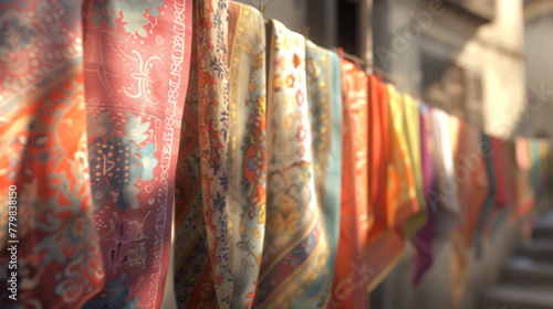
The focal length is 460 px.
Question: camera to the silk scarf near (325, 139) distance pls
Answer: It's about 120 centimetres away.

